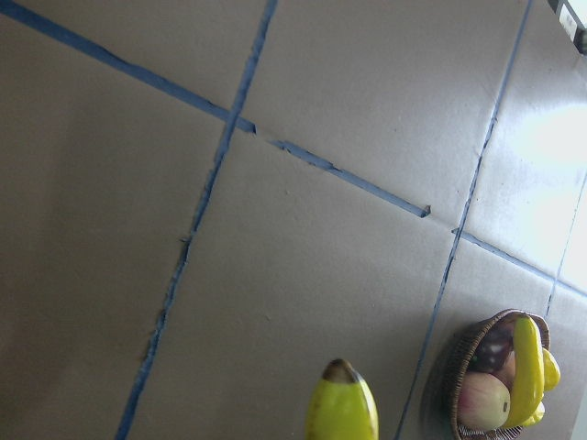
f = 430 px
Question: To crop away whatever lies beyond the dark purple fruit @ (x=493, y=348), on the side opposite the banana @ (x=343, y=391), which edge of the image would you trim, left or right?
Answer: right

Question: If every pixel's y is replaced by the image height minus y, which side of the banana does the dark purple fruit @ (x=493, y=348) land on, right or left?
Answer: right

Question: Imagine walking toward the camera from a point far beyond both objects along its line of sight. Which would you reach first, the banana or the dark purple fruit @ (x=493, y=348)?
Answer: the dark purple fruit

